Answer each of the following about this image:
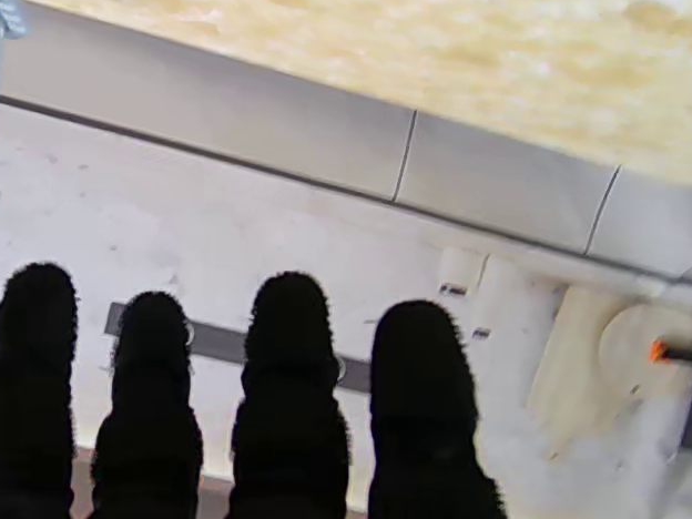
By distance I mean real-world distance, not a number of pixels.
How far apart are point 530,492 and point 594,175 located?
1.143 feet

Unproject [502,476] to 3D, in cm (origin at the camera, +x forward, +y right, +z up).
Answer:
(73.1, 16.6, -24.1)

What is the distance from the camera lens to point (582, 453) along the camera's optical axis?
2.481 ft

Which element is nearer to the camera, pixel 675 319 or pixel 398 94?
pixel 398 94

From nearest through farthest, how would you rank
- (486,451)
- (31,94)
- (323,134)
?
(31,94) < (323,134) < (486,451)

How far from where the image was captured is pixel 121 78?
1.832 feet

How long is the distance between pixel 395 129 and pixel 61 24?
34.3 cm

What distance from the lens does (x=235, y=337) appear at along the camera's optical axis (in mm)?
614

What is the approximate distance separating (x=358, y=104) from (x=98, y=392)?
39.1cm

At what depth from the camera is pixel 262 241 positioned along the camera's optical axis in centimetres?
61.5

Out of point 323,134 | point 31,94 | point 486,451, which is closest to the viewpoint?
point 31,94

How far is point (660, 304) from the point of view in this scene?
2.500 feet

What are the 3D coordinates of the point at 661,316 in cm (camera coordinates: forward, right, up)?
(76.2, 32.3, -6.4)

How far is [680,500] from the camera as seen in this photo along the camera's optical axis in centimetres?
125.7

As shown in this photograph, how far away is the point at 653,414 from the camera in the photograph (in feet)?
2.51

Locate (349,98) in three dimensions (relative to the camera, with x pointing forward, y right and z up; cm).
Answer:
(63.5, -0.1, 16.0)

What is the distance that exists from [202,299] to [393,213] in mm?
214

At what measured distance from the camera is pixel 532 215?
711mm

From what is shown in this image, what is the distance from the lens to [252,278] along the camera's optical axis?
0.61 metres

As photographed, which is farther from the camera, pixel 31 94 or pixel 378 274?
pixel 378 274

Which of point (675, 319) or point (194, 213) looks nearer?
point (194, 213)

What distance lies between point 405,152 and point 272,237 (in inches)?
6.29

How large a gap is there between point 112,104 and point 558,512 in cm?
65.5
